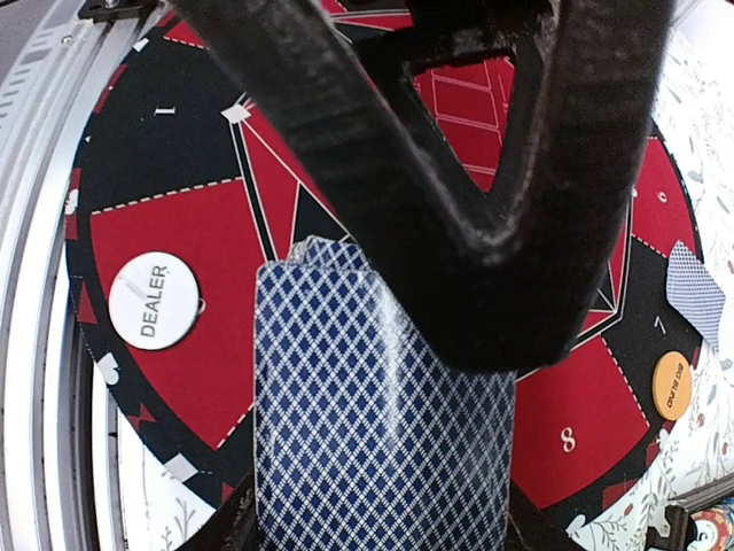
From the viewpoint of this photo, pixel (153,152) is 190 mm away.
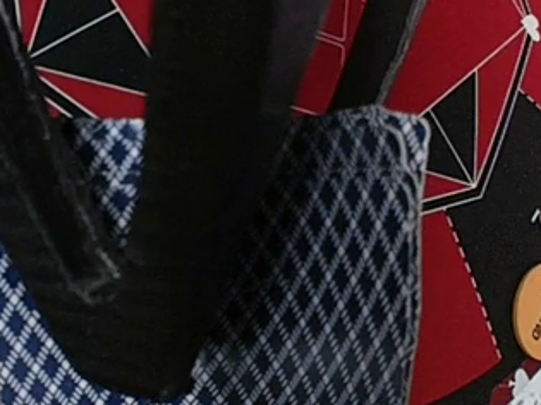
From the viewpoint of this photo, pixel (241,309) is 67 mm away.
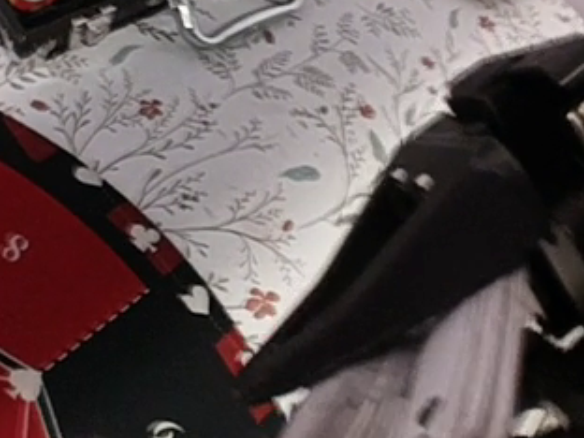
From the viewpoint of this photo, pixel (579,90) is 112 mm away.
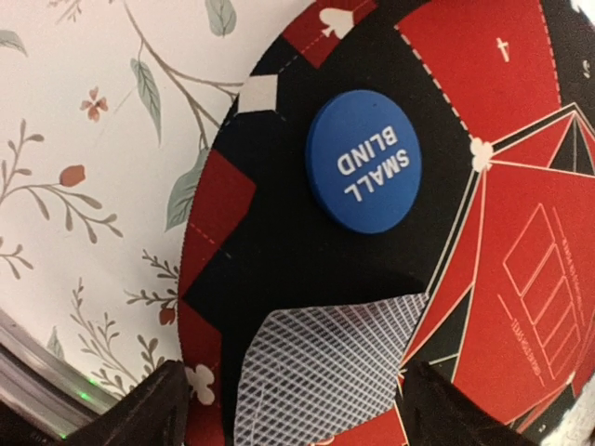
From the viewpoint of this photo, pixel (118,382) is 106 mm away.
